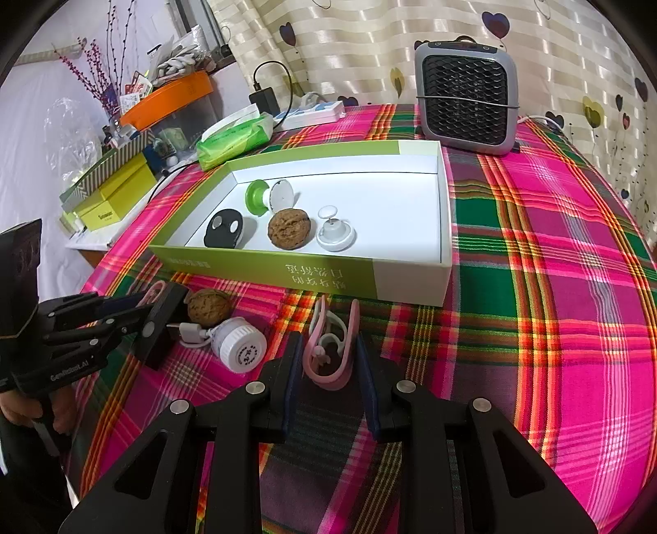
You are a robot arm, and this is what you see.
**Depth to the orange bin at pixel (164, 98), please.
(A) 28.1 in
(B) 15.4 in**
B

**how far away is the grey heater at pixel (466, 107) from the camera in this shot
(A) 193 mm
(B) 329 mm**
A

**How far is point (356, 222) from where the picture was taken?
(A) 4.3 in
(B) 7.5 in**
B

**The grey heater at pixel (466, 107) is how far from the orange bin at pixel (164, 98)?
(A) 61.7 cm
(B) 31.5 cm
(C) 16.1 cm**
A

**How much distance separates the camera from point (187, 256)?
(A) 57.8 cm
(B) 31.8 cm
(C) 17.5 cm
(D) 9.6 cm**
C

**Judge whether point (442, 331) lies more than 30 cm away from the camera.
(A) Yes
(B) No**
B

